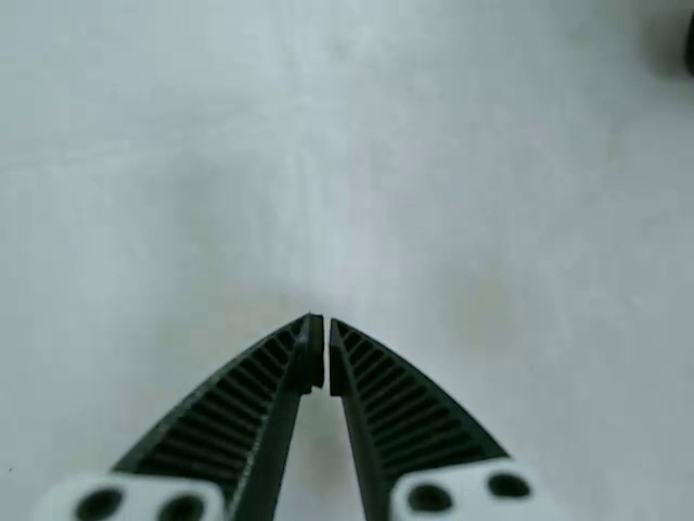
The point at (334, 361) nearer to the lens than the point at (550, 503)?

No

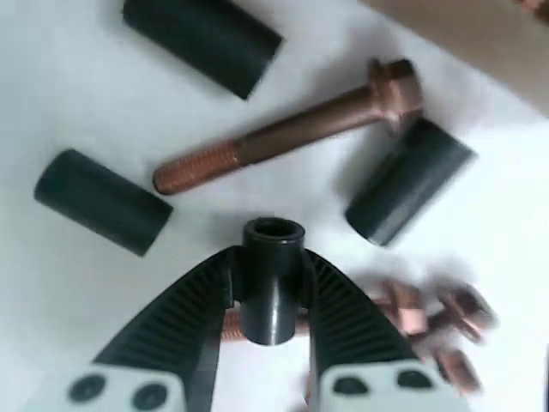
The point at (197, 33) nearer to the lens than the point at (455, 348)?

Yes

